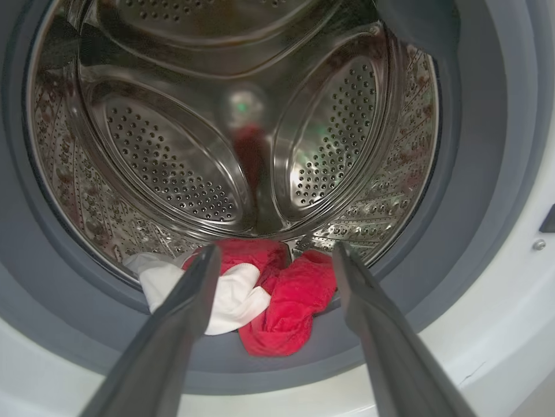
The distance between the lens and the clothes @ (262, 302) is 251 mm.
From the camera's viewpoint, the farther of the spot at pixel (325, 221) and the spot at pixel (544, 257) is the spot at pixel (325, 221).
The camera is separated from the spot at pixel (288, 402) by 240 mm.
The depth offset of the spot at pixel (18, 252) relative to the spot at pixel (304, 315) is -66 mm.
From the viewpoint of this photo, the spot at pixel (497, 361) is 215 mm away.
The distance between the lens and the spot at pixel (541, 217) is 171 mm.
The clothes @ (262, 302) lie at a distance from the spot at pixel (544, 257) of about 220 mm.
